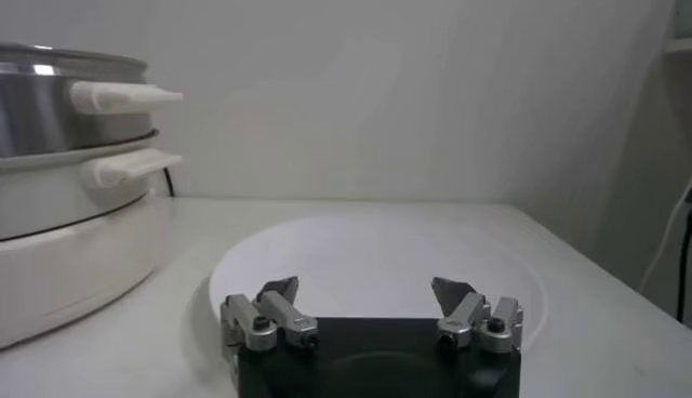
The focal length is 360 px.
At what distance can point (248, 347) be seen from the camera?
14.1 cm

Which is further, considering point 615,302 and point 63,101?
point 615,302

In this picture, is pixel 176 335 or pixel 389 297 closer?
pixel 176 335

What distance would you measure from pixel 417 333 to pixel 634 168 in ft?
2.264

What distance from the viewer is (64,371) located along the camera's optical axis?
0.259 metres

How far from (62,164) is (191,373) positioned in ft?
0.611

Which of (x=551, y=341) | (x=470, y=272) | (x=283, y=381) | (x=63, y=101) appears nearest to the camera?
(x=283, y=381)

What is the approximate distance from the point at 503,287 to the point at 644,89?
505 millimetres

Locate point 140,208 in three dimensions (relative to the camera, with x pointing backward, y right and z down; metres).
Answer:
(-0.350, -0.209, 0.008)

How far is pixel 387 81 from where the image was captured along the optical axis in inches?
23.28

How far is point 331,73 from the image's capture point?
589 mm

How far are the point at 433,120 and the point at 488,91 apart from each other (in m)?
0.102

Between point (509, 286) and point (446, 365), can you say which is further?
point (509, 286)

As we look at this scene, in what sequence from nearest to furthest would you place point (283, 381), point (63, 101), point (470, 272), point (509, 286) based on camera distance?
1. point (283, 381)
2. point (63, 101)
3. point (509, 286)
4. point (470, 272)

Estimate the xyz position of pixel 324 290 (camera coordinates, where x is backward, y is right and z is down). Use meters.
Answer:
(-0.356, -0.025, 0.090)

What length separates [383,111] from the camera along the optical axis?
1.989ft

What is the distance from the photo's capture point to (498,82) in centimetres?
58.9

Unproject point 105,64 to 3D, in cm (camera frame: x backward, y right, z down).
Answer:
(-29.4, -20.5, -11.4)

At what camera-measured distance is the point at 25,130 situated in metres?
0.245

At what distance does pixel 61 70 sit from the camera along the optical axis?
0.259 metres

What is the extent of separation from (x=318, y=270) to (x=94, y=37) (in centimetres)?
55.9

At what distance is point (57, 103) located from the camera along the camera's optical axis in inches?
10.22

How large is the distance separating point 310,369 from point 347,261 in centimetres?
28.5
